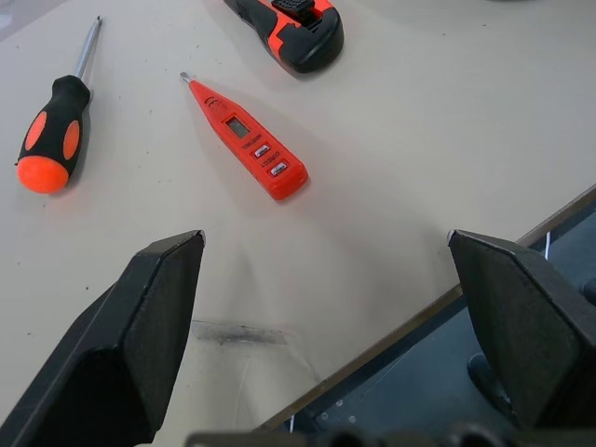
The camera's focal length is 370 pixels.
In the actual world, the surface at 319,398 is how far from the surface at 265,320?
30 mm
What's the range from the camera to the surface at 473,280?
91 mm
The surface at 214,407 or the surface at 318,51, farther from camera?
the surface at 318,51
